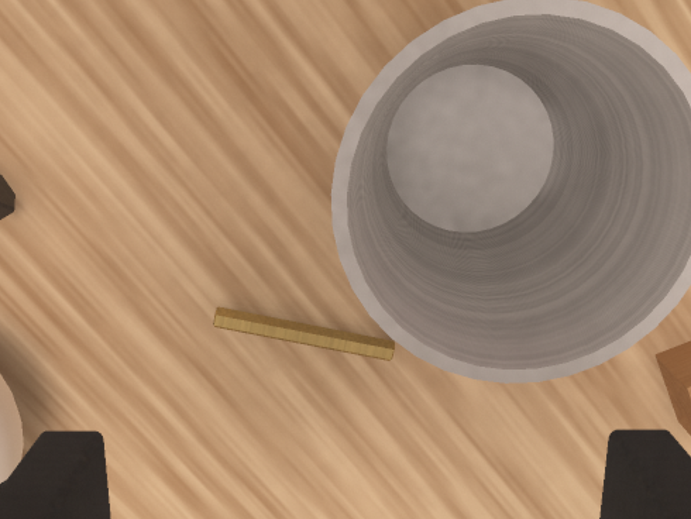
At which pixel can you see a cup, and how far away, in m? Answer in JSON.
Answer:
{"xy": [526, 189], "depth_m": 0.229}

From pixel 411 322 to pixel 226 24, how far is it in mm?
104

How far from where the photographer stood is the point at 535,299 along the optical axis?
19.0cm

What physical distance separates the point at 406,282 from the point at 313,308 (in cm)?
6.4

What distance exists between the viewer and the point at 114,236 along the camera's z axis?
23.7cm

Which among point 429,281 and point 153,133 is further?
point 153,133

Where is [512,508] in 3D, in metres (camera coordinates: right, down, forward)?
(0.054, 0.081, 0.261)

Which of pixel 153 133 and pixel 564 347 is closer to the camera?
pixel 564 347

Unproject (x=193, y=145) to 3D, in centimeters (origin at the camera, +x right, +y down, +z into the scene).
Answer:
(-4.3, -3.2, 23.0)

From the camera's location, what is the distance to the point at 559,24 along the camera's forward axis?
0.15 metres

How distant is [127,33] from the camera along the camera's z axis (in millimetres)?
222

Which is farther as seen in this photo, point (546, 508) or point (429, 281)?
point (546, 508)

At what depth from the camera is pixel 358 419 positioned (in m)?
0.25

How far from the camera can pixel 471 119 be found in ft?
0.73

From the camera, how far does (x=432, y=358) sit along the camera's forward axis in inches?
6.45

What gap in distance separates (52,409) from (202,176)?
0.291 ft

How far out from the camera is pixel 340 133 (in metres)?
0.23
